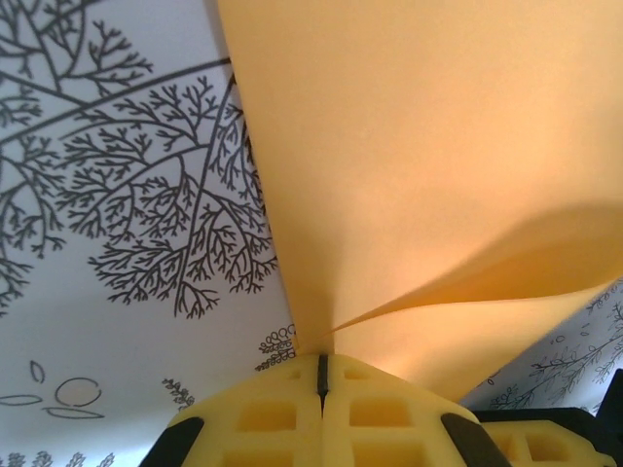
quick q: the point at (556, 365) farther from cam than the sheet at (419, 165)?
Yes
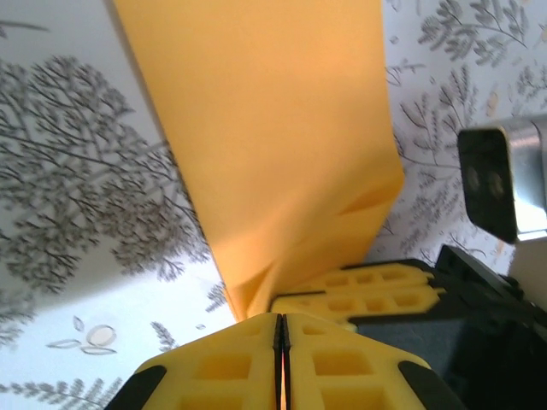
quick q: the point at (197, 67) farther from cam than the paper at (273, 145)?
No
